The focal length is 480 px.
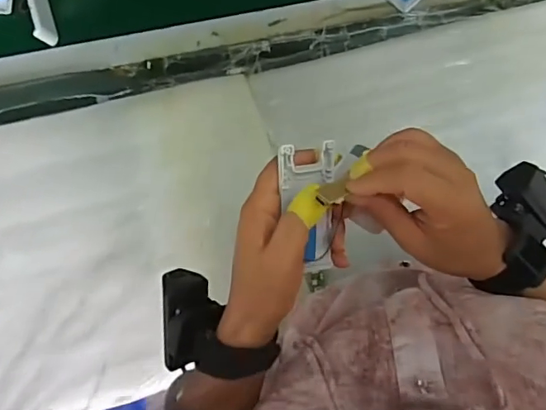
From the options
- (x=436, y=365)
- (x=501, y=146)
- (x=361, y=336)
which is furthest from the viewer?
(x=501, y=146)

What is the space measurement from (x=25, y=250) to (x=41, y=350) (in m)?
0.117

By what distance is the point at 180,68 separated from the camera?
62.6cm

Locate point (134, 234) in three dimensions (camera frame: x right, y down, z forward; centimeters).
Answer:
(-17.0, 3.3, 62.0)

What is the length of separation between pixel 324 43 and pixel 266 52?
0.256 feet

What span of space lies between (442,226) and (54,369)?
50.1 centimetres

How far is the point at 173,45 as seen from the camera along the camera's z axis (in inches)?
24.78

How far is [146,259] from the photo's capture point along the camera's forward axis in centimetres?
62.0

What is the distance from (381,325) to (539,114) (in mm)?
418

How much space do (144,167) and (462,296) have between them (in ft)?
1.379

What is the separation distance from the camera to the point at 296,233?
31.1 centimetres

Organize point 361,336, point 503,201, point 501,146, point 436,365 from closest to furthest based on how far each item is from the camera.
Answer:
point 436,365
point 361,336
point 503,201
point 501,146

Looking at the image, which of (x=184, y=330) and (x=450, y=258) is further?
(x=184, y=330)

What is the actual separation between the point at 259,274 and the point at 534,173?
0.692 ft

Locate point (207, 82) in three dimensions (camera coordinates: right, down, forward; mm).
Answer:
(-84, -161, 616)

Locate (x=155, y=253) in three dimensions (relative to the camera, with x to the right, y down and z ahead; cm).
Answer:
(-14.3, 5.6, 61.9)

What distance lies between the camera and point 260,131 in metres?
0.605

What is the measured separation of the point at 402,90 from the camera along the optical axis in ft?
1.989

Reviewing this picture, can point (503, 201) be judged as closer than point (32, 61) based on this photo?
Yes

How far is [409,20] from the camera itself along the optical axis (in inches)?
23.63

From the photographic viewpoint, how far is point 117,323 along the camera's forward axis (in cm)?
61.4

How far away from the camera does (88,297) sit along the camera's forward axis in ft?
2.024
